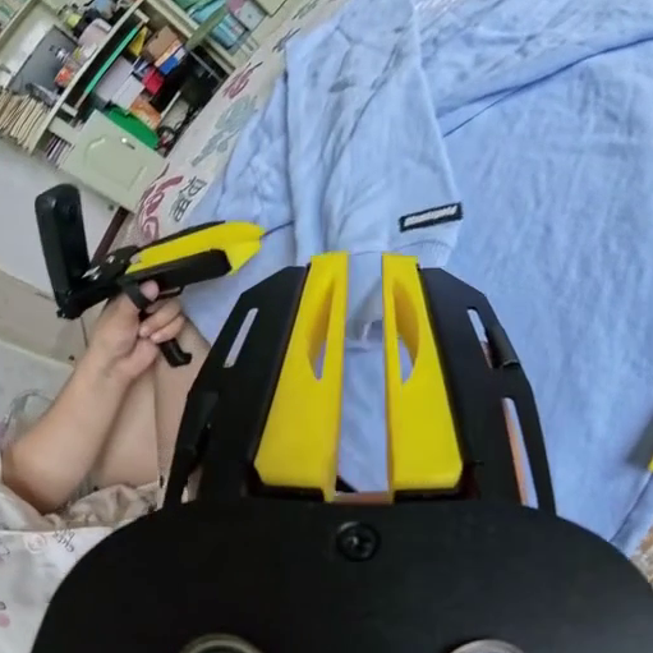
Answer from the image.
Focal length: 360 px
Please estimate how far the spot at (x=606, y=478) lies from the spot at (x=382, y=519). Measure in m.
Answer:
around 0.256 m
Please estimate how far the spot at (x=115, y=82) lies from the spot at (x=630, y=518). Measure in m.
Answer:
around 4.194 m
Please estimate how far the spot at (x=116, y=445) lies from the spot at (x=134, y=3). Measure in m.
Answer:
around 3.596 m
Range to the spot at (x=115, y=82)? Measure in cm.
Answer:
around 268.1 cm
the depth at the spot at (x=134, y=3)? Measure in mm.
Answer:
around 2103 mm
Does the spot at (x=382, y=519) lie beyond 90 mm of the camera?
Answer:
no
